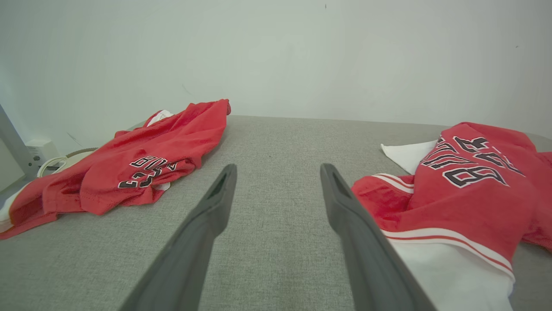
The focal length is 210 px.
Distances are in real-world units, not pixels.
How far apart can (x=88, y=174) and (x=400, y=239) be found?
1.050ft

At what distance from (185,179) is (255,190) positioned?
0.295 feet

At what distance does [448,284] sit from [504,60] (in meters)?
0.728

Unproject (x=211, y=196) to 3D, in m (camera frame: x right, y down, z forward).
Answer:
(-0.026, 0.013, 0.086)

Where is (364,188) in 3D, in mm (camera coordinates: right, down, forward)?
(90, 24, 210)

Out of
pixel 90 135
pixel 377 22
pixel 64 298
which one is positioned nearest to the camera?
pixel 64 298

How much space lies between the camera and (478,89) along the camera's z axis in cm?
57.3

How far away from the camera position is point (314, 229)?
0.677 feet

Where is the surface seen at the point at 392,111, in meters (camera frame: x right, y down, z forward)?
(0.347, -0.158, 0.613)

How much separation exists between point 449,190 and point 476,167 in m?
0.052

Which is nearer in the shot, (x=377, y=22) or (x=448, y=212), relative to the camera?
(x=448, y=212)

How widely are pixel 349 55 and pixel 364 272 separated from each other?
605mm

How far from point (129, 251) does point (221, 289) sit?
94mm

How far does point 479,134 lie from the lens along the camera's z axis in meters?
0.302

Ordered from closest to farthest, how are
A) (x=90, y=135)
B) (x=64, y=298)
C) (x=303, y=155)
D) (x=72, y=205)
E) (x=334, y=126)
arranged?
(x=64, y=298) → (x=72, y=205) → (x=303, y=155) → (x=334, y=126) → (x=90, y=135)

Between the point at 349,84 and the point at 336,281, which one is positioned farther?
the point at 349,84

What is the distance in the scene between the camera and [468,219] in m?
0.180

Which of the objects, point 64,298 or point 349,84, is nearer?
point 64,298

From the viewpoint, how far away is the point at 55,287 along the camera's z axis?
15.9 centimetres

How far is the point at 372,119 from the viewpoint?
626 millimetres

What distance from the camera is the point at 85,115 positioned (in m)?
0.633

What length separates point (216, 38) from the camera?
533mm

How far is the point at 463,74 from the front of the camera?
1.820ft
